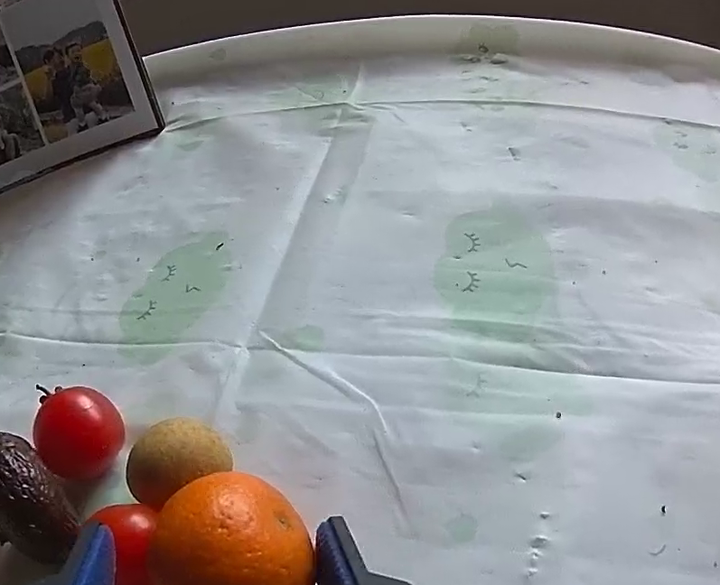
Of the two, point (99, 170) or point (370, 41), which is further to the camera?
point (370, 41)

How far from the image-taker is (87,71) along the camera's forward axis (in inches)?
12.61

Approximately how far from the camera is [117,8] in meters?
0.308

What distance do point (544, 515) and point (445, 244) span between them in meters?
0.111

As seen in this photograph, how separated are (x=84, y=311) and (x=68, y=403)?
8.0cm

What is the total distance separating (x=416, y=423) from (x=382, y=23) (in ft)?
1.034

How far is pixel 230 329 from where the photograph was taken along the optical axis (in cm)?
19.0

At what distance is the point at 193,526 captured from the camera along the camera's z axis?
0.099m

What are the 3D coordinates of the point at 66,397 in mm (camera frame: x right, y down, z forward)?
(-86, 30, 145)

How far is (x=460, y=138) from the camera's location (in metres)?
0.269

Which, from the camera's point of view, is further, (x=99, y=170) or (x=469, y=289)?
(x=99, y=170)

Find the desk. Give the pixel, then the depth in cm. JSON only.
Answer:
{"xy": [490, 383], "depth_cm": 16.0}

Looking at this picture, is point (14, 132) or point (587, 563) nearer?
point (587, 563)

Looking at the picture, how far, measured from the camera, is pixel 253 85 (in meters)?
0.368

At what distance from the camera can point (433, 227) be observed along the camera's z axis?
218mm

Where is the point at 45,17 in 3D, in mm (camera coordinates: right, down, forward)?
(-192, -198, 299)

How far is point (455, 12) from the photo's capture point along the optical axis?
0.601 meters

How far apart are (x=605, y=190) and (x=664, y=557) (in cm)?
15.9
